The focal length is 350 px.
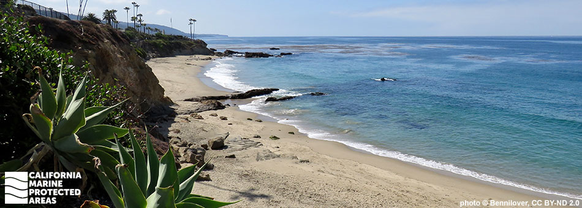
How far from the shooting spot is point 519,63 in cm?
6284

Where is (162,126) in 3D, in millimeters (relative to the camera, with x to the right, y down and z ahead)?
(-5213, 916, 14258)

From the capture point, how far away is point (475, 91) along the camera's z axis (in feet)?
109

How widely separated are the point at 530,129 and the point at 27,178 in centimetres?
2293

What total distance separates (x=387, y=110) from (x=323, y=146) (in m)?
10.3

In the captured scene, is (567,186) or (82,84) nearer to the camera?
(82,84)

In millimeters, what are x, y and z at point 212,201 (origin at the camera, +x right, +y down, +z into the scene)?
(-710, 878, 3180)

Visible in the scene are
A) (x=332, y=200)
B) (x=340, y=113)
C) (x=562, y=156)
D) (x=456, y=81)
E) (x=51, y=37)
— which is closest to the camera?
(x=332, y=200)

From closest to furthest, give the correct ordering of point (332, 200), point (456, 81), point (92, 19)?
point (332, 200) → point (456, 81) → point (92, 19)

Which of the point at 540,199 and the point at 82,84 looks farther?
the point at 540,199

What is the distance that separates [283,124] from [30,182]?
16.6 m

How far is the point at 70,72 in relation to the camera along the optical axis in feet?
17.1

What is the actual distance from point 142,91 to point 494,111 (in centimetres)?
2268

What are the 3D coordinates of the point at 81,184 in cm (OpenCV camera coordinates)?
(-251, 97, 423)

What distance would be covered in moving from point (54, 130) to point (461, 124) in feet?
70.9

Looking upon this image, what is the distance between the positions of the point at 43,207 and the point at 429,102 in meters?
27.2

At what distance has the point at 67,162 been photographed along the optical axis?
11.1ft

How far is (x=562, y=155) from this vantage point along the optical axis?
1567 centimetres

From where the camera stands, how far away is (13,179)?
3.25 meters

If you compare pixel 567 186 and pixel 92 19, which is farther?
pixel 92 19

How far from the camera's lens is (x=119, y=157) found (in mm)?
3994

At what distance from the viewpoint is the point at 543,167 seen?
14164mm

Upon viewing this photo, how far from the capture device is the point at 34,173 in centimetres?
362
